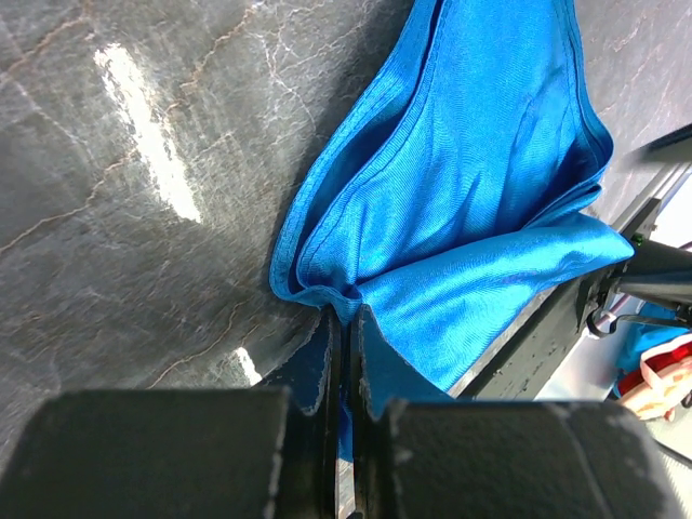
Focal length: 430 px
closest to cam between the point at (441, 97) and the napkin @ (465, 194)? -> That would be the point at (441, 97).
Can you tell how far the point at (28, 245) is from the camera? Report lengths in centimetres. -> About 8.3 centimetres from the camera.
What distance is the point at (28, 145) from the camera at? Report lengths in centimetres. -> Looks like 7.8 centimetres.
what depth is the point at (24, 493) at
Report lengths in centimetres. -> About 3.0 centimetres from the camera.
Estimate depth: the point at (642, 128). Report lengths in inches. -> Estimated at 14.3 inches.
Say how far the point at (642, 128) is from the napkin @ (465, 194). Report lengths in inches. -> Around 11.0 inches, point to point.
